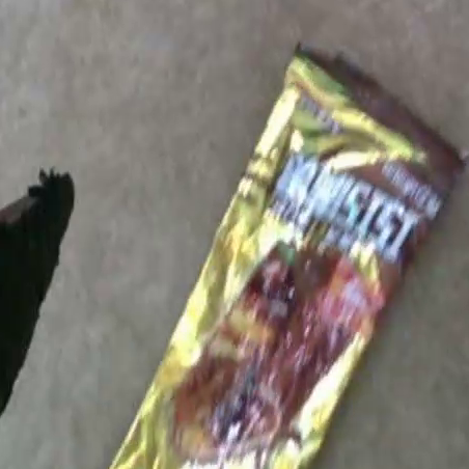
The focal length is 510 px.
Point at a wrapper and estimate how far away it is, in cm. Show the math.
Position in the image: (285, 305)
Edges: (198, 279), (363, 354)
Apparent span = sqrt((363 - 198)^2 + (354 - 279)^2) = 181 px
Real span ≈ 7.3 cm
Depth = focal length * real span / apparent span = 510 * 7.3 / 181 = 20.6 cm
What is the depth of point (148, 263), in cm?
24.3
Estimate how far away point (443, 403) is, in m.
0.203
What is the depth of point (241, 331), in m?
0.221
